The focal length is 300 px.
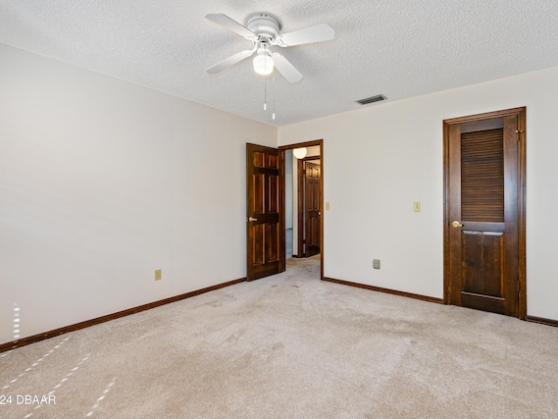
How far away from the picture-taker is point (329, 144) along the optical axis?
4326 mm

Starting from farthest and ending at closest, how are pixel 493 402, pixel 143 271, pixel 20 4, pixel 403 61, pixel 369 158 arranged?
pixel 369 158 → pixel 143 271 → pixel 403 61 → pixel 20 4 → pixel 493 402

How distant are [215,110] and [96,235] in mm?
2111

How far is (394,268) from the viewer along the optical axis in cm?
368

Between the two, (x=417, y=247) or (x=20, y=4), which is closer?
(x=20, y=4)

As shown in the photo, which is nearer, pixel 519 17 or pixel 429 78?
pixel 519 17

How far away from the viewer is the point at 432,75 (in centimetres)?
288

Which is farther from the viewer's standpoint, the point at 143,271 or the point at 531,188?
the point at 143,271

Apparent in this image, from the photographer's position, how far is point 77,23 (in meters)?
2.14

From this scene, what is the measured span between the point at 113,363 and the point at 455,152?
3.73 meters

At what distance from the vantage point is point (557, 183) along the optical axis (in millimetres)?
2627

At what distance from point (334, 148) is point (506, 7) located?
8.27ft

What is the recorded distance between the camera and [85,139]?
289cm

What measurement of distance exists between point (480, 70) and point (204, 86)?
109 inches

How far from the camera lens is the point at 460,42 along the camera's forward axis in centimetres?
229

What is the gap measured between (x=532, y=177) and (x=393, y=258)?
5.38 feet

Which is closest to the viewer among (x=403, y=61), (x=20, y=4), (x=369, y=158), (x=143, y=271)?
(x=20, y=4)

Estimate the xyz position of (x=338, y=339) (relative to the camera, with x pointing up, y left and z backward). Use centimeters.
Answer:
(-110, -51, -250)

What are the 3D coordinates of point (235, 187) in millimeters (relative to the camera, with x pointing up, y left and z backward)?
(312, 614, -4309)

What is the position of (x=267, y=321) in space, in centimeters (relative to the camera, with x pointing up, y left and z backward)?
(-109, 11, -290)

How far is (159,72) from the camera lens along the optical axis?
2.91m

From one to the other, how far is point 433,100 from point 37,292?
4.37m

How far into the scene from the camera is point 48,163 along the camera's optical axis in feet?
8.78
